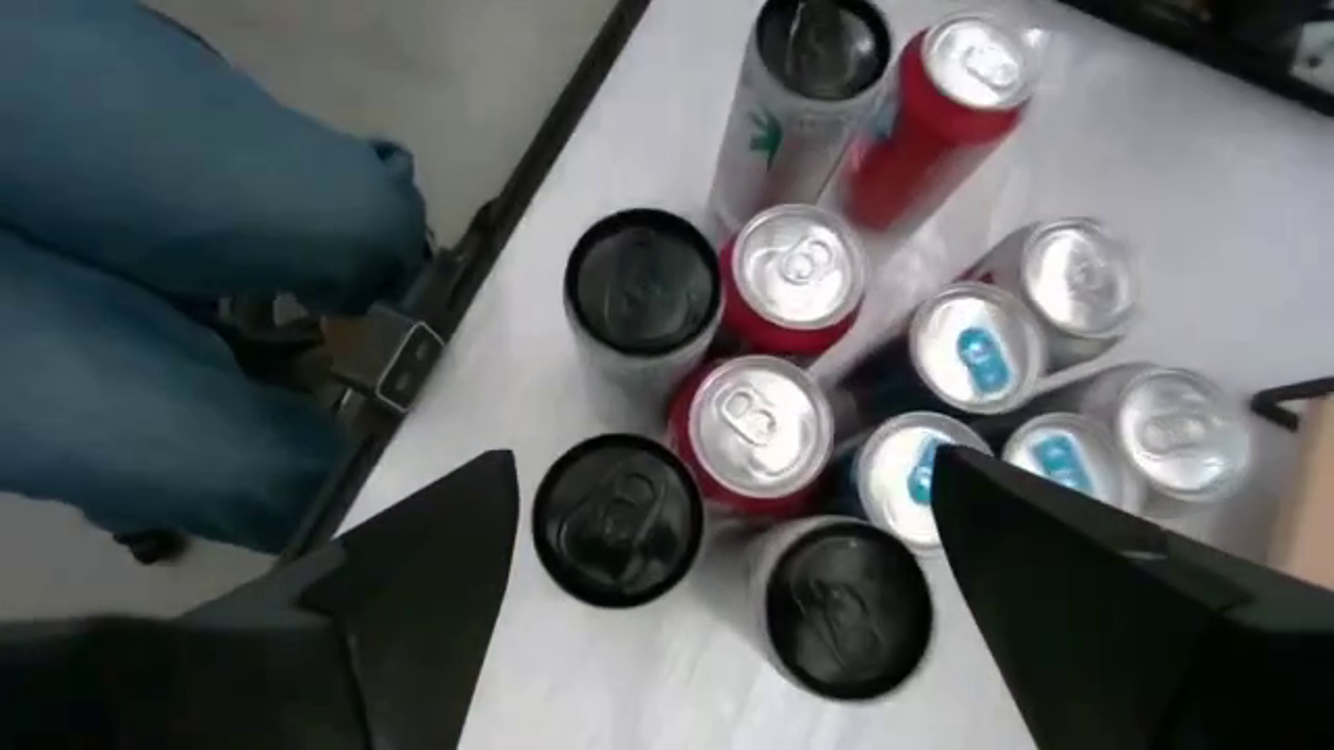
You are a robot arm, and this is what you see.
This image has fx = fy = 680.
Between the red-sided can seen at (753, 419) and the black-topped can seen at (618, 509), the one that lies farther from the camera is the red-sided can.
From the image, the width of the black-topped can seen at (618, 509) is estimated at 2.1 in.
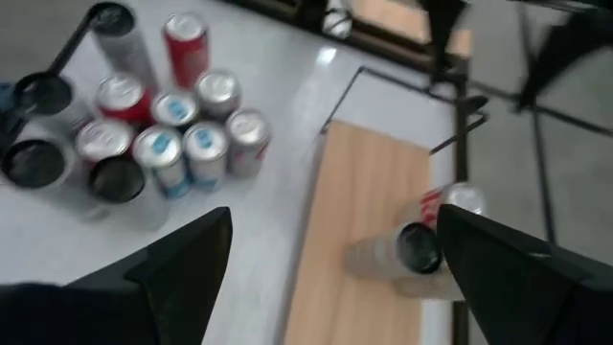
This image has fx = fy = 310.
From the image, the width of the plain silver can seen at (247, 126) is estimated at 2.0 in.
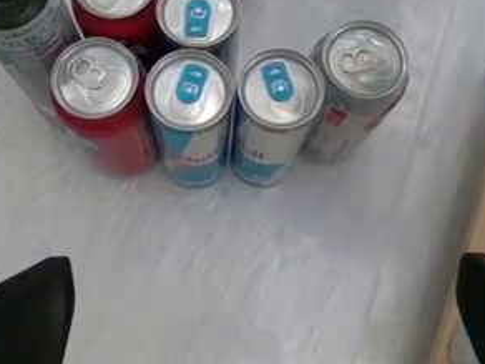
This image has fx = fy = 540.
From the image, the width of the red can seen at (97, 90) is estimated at 2.1 in.
